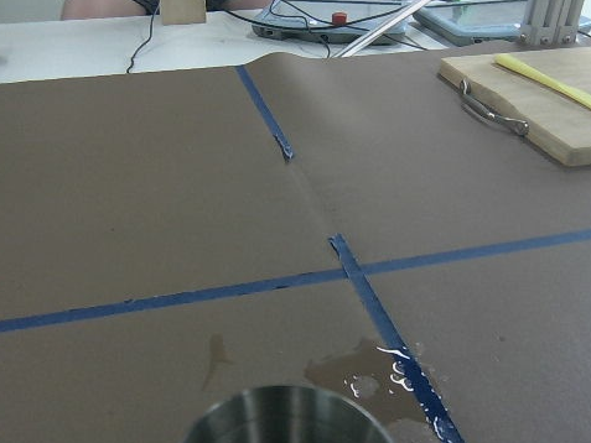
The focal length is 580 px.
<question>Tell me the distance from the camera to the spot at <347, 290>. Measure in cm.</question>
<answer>33.8</answer>
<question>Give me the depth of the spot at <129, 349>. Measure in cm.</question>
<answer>29.6</answer>
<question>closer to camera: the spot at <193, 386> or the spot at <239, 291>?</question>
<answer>spot at <193, 386></answer>
